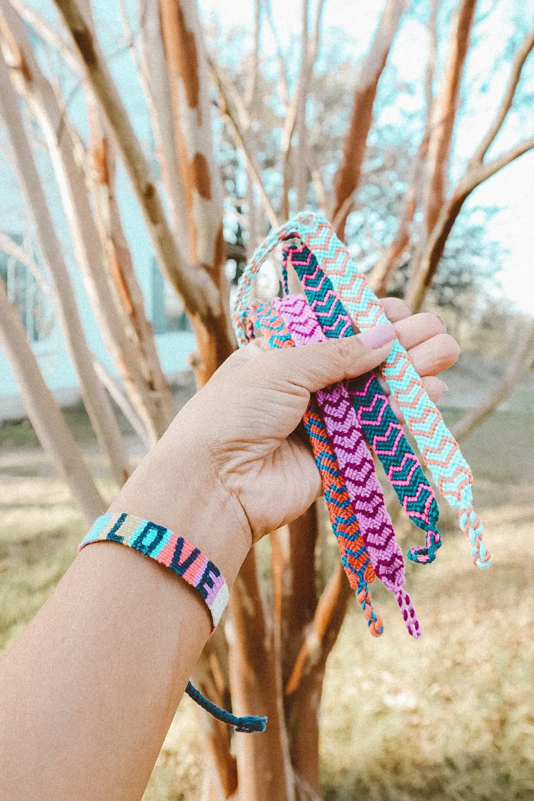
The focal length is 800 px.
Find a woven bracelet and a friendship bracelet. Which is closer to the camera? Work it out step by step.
Woven bracelet: pixel (182, 568), depth ≈ 25.0 cm
Friendship bracelet: pixel (393, 368), depth ≈ 30.3 cm
Depths: 25.0 < 30.3
Closer: woven bracelet
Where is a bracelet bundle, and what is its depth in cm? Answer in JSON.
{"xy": [361, 417], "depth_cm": 30.6}
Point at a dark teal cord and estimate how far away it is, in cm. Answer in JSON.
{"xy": [225, 715], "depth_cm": 28.7}
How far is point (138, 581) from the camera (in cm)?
24.6
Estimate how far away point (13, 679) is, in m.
0.23
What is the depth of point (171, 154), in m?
0.39
